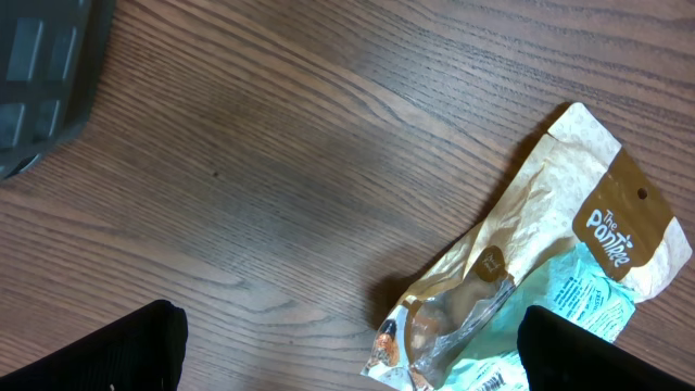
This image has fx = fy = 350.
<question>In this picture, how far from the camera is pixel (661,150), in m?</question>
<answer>0.231 metres</answer>
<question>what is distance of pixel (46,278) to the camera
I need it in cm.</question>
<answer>25.4 centimetres</answer>
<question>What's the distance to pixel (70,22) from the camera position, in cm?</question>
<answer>17.4 centimetres</answer>
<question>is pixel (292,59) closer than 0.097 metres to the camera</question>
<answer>No</answer>
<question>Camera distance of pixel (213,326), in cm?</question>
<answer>26.6 centimetres</answer>
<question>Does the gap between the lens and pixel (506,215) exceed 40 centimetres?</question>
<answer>No</answer>
